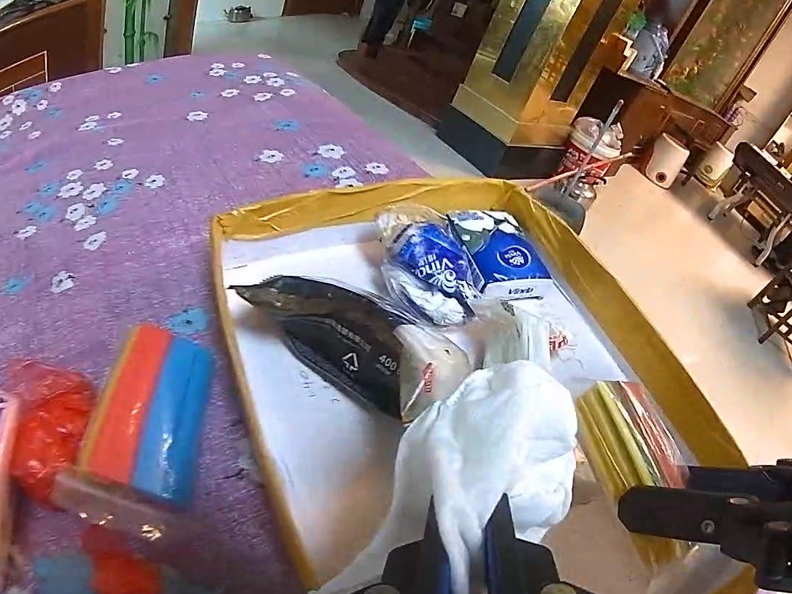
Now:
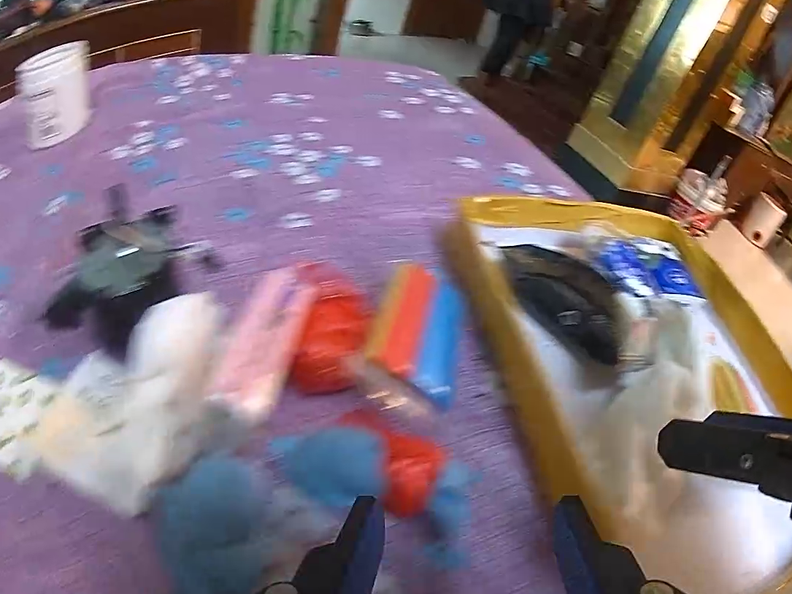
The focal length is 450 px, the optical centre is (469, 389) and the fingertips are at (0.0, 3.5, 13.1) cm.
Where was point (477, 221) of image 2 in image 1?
[240, 239]
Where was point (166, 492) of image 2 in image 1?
out of view
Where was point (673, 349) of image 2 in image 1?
[499, 368]
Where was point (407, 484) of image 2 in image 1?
out of view
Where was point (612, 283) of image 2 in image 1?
[392, 311]
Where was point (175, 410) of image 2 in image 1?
out of view
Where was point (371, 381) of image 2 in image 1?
[90, 495]
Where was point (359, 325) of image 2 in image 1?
[83, 422]
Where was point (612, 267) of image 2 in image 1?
[412, 265]
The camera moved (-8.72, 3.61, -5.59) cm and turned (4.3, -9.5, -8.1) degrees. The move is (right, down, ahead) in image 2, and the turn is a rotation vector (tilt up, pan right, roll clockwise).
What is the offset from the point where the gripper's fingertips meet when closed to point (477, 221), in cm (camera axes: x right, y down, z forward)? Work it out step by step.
In image 1: (240, 239)
Lens distortion: too large to triangulate
Depth ≈ 31.4 cm
Right of the camera ≈ 0.6 cm
Down from the camera ≈ -12.4 cm
From the fingertips = (right, down, depth) − fingertips = (0.6, -12.4, 31.4) − (0.0, 3.5, 13.1) = (0.6, -15.9, 18.3) cm
If I closed now, would that point be between the fingertips? no
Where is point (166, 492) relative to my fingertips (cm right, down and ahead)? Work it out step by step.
In image 1: out of view, so can't triangulate
Depth ≈ 13.6 cm
Right of the camera ≈ -11.2 cm
Down from the camera ≈ 3.8 cm
From the fingertips = (right, down, depth) − fingertips = (-11.2, 3.8, 13.6) − (0.0, 3.5, 13.1) = (-11.2, 0.3, 0.5) cm
If I closed now, would that point be between the fingertips? no
